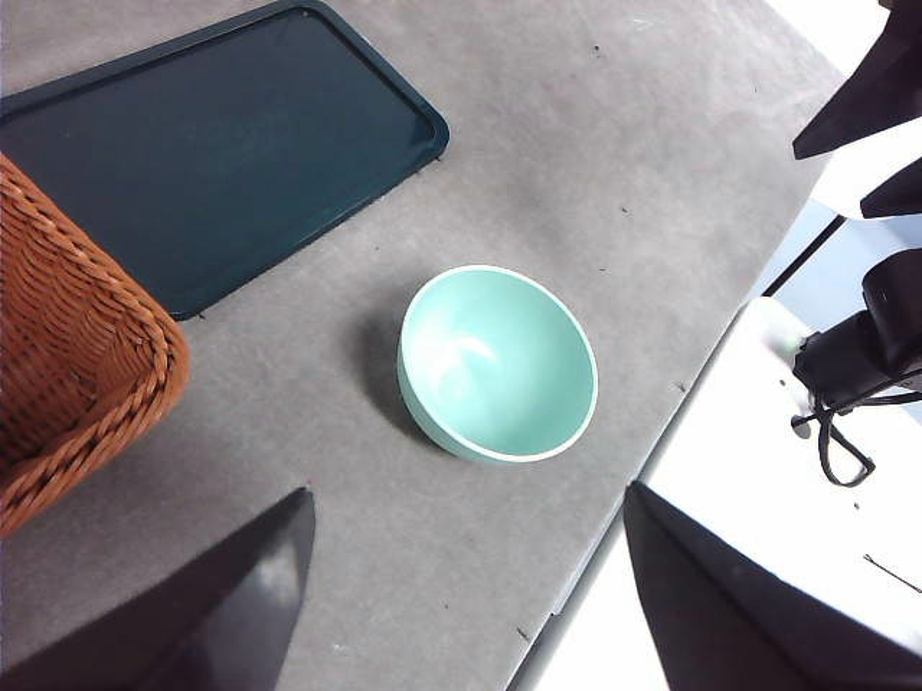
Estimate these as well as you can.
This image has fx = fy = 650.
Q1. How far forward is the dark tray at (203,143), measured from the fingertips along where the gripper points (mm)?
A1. 323

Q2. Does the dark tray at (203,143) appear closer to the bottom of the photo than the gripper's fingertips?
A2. no

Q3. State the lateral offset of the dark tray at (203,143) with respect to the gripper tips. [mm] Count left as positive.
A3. 168

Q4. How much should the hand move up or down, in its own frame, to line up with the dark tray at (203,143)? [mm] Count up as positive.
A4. 46

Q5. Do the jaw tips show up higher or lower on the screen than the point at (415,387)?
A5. lower

